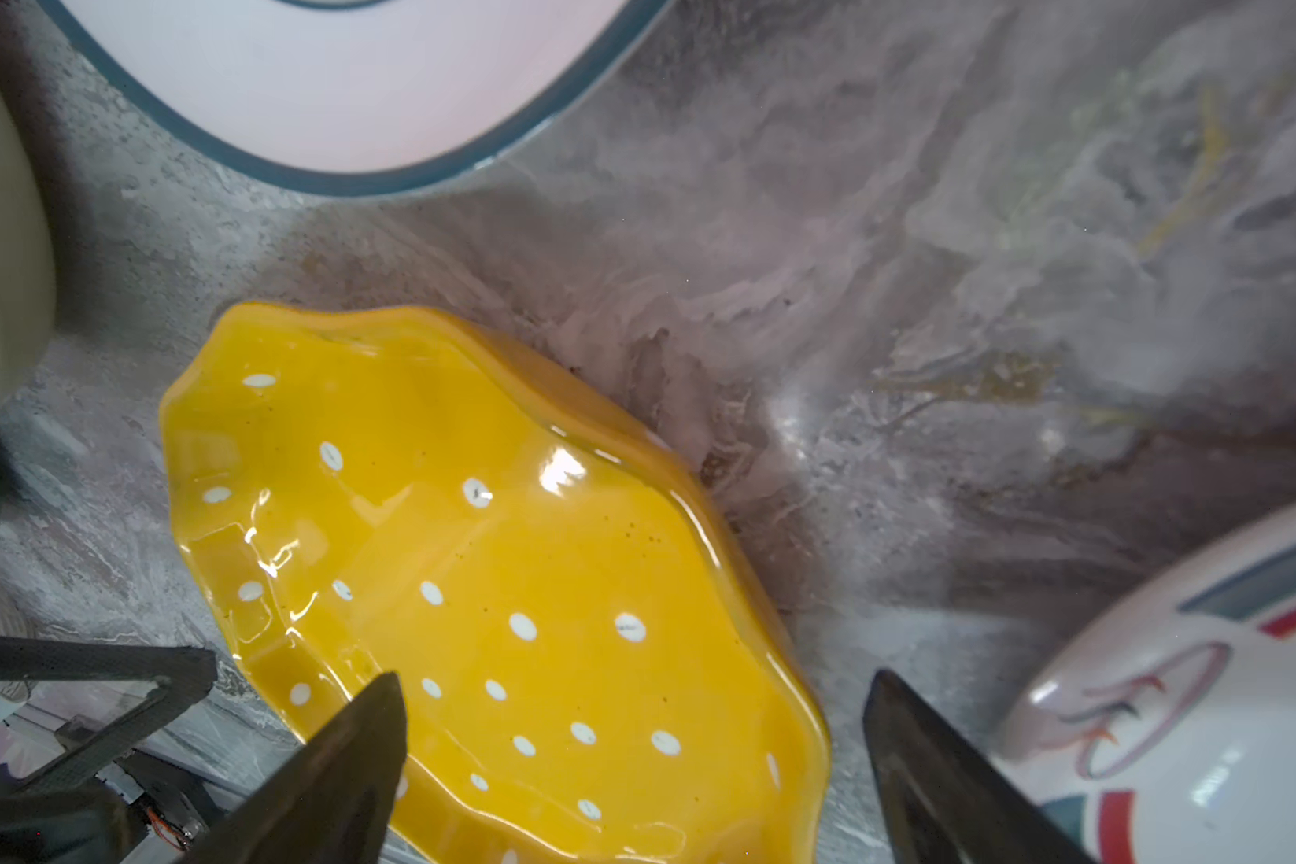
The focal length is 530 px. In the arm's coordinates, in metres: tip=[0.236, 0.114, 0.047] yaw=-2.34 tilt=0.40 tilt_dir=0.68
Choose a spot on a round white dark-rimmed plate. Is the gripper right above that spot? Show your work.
Round white dark-rimmed plate: pixel (352, 65)
Where the gripper would land: (673, 596)
Error right in the image ~ -0.062 m
Error up in the image ~ 0.097 m
Image right, in the arm's axes = (cos(yaw), sin(yaw)) = (cos(-2.34), sin(-2.34)) = (-0.696, -0.718)
Image up, in the arm's axes = (-sin(yaw), cos(yaw)) = (0.718, -0.696)
Move = error right * image right + error up * image up = -0.062 * (-0.696, -0.718) + 0.097 * (0.718, -0.696) = (0.113, -0.023) m
New position = tip + move = (0.236, 0.114) + (0.113, -0.023) = (0.349, 0.091) m
Length of the move = sqrt(0.113**2 + (-0.023)**2) = 0.115 m
Lined up (within 0.02 m)? 0.115 >= 0.02, so no
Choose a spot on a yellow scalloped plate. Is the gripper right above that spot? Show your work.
Yellow scalloped plate: pixel (430, 515)
Where the gripper would land: (673, 596)
Error right in the image ~ -0.066 m
Error up in the image ~ 0.002 m
Image right, in the arm's axes = (cos(yaw), sin(yaw)) = (cos(-2.34), sin(-2.34)) = (-0.696, -0.718)
Image up, in the arm's axes = (-sin(yaw), cos(yaw)) = (0.718, -0.696)
Move = error right * image right + error up * image up = -0.066 * (-0.696, -0.718) + 0.002 * (0.718, -0.696) = (0.047, 0.046) m
New position = tip + move = (0.236, 0.114) + (0.047, 0.046) = (0.283, 0.160) m
Length of the move = sqrt(0.047**2 + 0.046**2) = 0.066 m
Lined up (within 0.02 m)? 0.066 >= 0.02, so no
